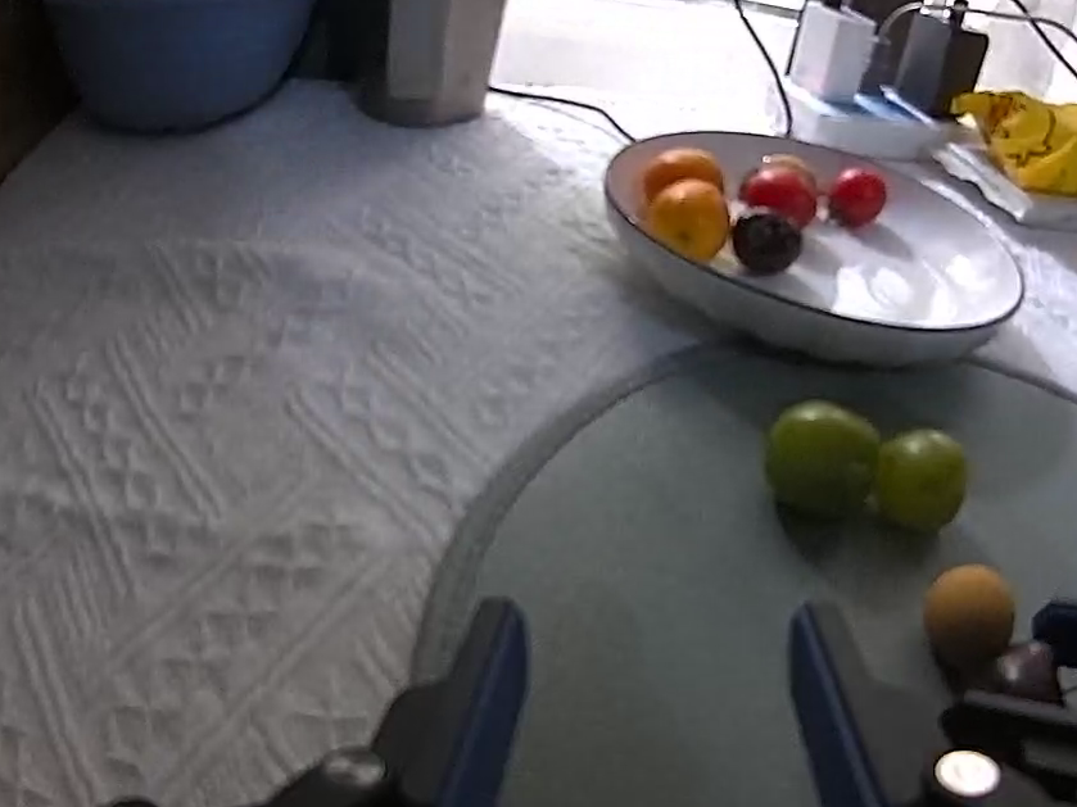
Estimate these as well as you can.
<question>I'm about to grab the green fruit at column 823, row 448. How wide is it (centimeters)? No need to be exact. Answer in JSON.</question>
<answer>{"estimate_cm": 3}</answer>
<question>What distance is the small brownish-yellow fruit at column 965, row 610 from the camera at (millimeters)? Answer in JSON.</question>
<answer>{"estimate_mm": 176}</answer>
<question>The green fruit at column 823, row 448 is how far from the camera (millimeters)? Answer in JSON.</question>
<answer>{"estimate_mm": 202}</answer>
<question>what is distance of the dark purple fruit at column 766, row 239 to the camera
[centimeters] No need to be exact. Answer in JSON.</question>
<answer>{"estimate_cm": 28}</answer>
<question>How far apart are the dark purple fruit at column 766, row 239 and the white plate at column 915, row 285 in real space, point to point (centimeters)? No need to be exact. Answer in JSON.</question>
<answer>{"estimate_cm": 8}</answer>
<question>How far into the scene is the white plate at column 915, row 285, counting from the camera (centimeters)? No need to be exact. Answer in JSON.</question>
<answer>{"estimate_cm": 32}</answer>
